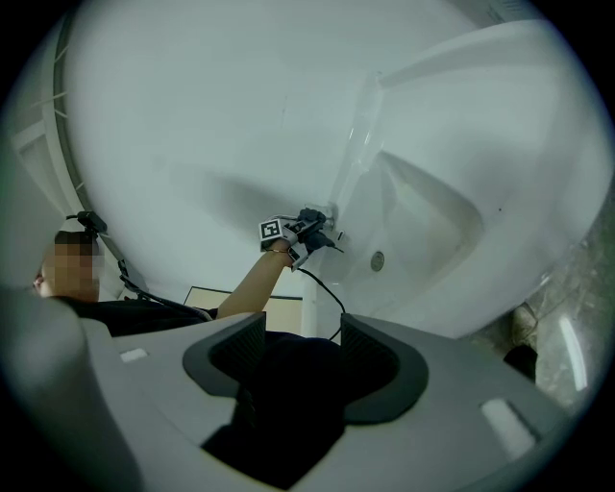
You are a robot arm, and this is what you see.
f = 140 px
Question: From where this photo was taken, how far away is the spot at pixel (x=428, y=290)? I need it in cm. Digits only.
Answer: 27.4

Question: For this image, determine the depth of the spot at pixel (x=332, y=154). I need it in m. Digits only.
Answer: 0.424

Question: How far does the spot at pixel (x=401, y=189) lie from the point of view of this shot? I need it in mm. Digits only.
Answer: 351

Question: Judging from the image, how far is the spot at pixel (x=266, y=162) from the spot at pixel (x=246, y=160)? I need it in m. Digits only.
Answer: 0.073

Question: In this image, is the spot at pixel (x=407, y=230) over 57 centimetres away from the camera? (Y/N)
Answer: N

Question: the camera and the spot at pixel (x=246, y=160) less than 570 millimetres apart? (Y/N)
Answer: Y

